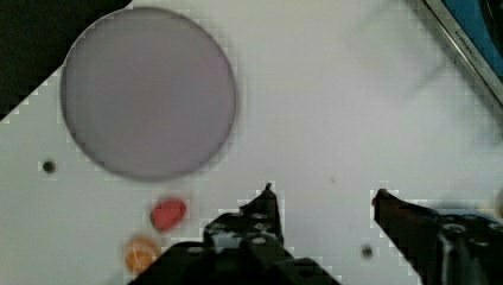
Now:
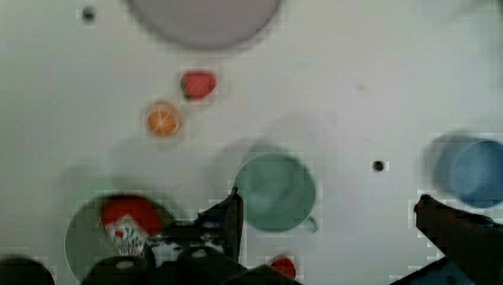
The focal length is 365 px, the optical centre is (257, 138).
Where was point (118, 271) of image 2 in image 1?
on the gripper
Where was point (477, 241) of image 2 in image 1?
on the gripper
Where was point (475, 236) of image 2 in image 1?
on the gripper
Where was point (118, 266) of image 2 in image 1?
on the gripper
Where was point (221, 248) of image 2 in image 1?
on the gripper
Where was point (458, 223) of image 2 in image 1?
on the gripper
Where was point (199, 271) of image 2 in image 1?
on the gripper
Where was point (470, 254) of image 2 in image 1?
on the gripper
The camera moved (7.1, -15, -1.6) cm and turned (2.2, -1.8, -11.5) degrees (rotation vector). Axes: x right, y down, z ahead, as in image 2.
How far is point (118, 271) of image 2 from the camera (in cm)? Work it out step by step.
Match in image 1: it moves with the camera, so can't triangulate
Depth by eye ≈ 9.3 cm
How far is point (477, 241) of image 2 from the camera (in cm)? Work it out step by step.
Match in image 1: it moves with the camera, so can't triangulate
Depth by eye ≈ 12.6 cm
